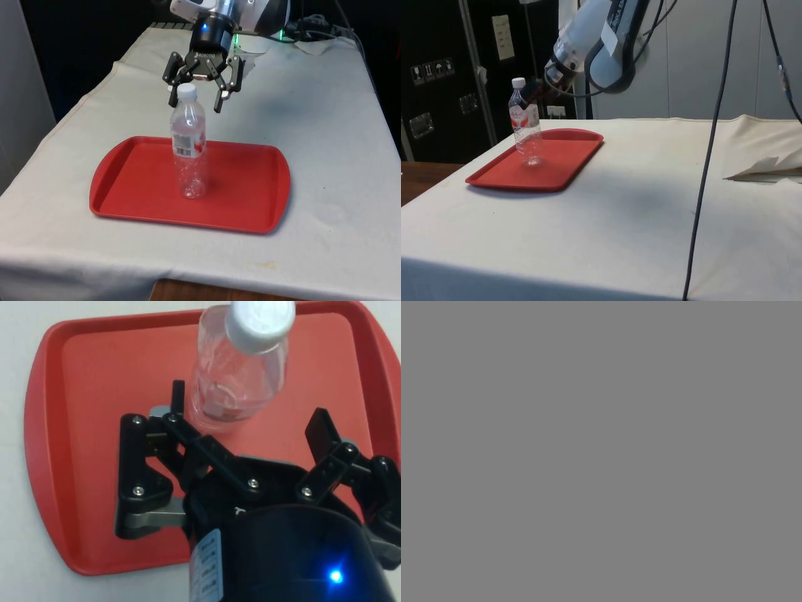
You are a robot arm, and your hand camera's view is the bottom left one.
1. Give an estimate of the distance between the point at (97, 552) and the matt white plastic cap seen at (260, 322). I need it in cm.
28.6 cm
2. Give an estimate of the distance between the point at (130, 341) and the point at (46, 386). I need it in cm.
10.0 cm
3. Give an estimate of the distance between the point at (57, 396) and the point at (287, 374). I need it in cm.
24.7 cm
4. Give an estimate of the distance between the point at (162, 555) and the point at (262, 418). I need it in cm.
18.0 cm
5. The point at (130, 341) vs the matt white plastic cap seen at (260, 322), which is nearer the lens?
The matt white plastic cap seen at (260, 322)
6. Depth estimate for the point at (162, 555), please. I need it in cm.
39.3 cm
